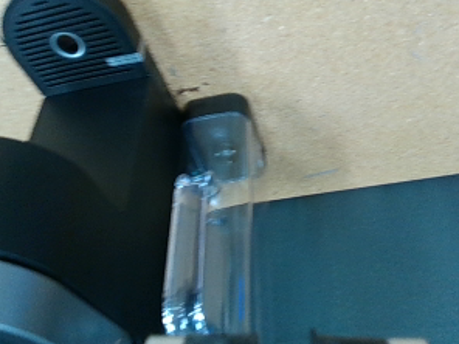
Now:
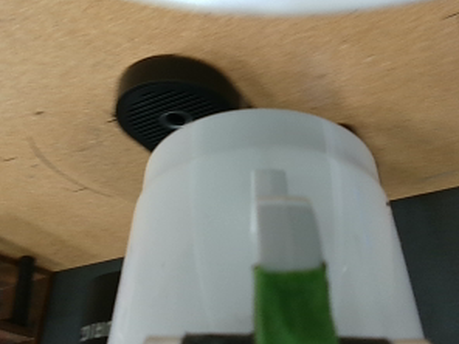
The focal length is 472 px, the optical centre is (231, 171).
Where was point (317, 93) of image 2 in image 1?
[216, 51]
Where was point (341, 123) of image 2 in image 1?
[237, 93]
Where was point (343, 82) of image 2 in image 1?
[242, 42]
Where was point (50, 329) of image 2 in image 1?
out of view
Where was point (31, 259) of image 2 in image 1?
out of view
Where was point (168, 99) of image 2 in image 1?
[62, 15]
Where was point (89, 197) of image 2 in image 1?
out of view
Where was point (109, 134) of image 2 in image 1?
out of view
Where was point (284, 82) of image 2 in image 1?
[185, 31]
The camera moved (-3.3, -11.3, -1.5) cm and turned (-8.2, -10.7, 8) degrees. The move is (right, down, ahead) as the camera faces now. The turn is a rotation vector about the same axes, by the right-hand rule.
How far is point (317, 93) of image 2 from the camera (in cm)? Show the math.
Match in image 1: (216, 51)
Lens distortion: small
Corrected for the turn = (216, 51) rotated by (8.2, 10.7, -8) degrees = (283, -28)
Disparity in y = -28 − 93 = -121 px
Pixels from centre = -28 − 171 = -199 px
Depth = (focal length × move down − pixels from centre × move ahead) / disparity = (472 × (-11.3) − (-199) × (-1.5)) / (-121) = (-5333.6 − 298.5) / (-121) = -5632.1 / (-121) = 46.5 cm
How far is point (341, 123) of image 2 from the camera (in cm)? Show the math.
Match in image 1: (237, 93)
Lens distortion: small
Corrected for the turn = (237, 93) rotated by (8.2, 10.7, -8) degrees = (312, 13)
Disparity in y = 13 − 123 = -110 px
Pixels from centre = 13 − 171 = -158 px
Depth = (focal length × move down − pixels from centre × move ahead) / disparity = (472 × (-11.3) − (-158) × (-1.5)) / (-110) = (-5333.6 − 237) / (-110) = -5570.6 / (-110) = 50.6 cm
